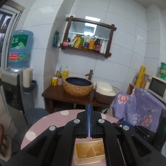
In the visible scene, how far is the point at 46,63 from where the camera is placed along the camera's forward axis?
0.812 m

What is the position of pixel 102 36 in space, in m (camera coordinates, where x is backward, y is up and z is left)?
(-1.025, 0.722, -0.290)

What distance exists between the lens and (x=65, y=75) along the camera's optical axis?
1118mm

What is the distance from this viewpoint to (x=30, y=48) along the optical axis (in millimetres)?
656

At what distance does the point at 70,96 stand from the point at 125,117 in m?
0.694

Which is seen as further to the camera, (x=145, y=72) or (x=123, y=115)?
(x=145, y=72)

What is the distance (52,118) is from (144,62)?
1.585 m

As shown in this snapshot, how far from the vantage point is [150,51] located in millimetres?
906

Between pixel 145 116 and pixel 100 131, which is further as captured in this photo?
pixel 145 116

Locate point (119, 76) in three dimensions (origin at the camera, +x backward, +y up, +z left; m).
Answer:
(-1.203, 0.118, -0.609)

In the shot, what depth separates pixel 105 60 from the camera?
3.716 ft

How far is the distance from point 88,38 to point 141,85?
3.554 ft

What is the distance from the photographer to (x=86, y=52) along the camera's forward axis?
1.101m

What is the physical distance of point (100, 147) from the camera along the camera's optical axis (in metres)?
0.258

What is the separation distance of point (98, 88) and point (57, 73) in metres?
0.656

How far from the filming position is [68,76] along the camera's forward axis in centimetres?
120.2

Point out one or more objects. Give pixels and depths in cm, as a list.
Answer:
- cream utensil holder (88,153): 23.3 cm
- pink dotted table (44,125): 41.5 cm

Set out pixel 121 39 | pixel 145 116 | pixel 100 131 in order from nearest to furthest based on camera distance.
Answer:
pixel 100 131 < pixel 145 116 < pixel 121 39
